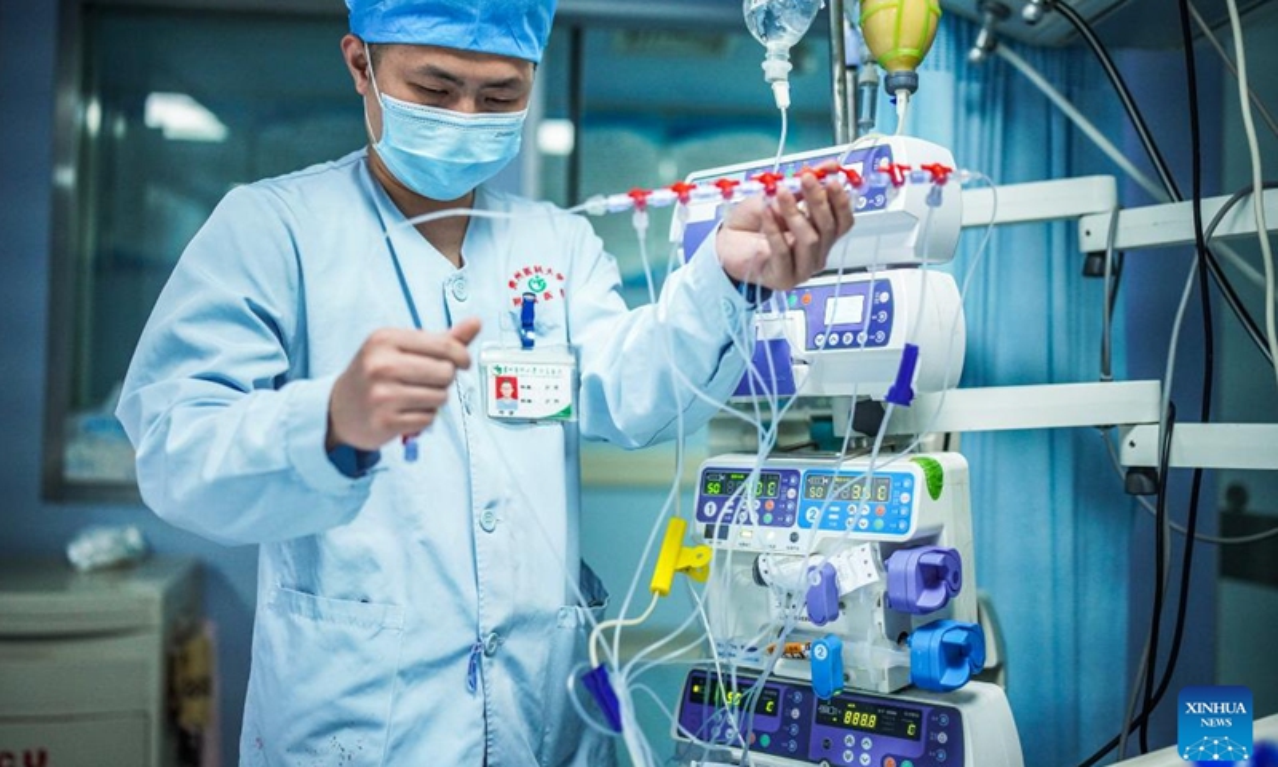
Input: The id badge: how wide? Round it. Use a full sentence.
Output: Edge to edge, the id badge spans 0.1 meters.
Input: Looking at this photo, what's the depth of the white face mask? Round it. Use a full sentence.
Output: Relative to the camera, the white face mask sits at a depth of 1.4 meters.
